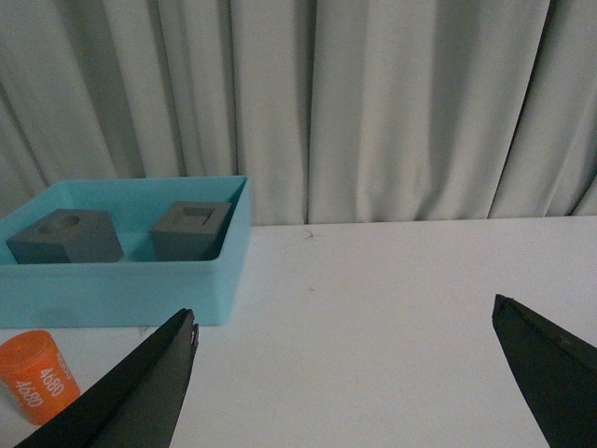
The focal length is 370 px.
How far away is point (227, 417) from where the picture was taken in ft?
1.170

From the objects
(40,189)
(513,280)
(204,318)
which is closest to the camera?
(204,318)

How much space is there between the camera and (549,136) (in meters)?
0.562

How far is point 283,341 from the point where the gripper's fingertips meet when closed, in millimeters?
356

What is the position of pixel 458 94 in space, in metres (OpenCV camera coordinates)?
(0.232, -0.195, 0.538)

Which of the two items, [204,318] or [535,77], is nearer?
[204,318]

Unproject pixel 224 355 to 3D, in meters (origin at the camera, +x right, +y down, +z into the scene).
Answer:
(-0.085, 0.144, 0.421)

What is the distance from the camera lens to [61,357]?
1.132 ft

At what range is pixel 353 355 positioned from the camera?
41.8 cm

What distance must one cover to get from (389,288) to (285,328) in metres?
0.157

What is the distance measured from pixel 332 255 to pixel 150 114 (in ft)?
1.127

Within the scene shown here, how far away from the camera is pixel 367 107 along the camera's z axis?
1.752ft

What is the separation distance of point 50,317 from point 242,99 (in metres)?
0.374

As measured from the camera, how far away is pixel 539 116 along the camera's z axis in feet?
1.779

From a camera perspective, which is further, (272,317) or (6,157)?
(6,157)

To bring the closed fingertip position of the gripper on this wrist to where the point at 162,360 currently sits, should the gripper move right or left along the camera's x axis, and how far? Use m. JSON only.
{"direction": "left", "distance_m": 0.037}

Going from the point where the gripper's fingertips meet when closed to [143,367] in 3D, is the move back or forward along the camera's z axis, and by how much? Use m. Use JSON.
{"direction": "back", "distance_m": 0.025}

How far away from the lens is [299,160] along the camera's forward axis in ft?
1.951

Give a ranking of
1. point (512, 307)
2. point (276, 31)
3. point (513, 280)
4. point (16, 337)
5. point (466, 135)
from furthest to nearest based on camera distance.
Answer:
point (466, 135), point (513, 280), point (276, 31), point (16, 337), point (512, 307)

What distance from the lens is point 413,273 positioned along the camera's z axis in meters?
0.539

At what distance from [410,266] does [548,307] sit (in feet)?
0.591

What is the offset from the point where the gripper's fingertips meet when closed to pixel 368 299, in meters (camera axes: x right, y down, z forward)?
(0.085, 0.072, 0.396)

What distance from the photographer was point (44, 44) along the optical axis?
1.603ft

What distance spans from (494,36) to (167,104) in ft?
1.510

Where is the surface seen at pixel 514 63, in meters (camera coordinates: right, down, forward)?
(0.293, -0.224, 0.500)

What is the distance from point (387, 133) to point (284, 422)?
0.429 meters

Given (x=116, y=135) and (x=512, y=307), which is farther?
(x=116, y=135)
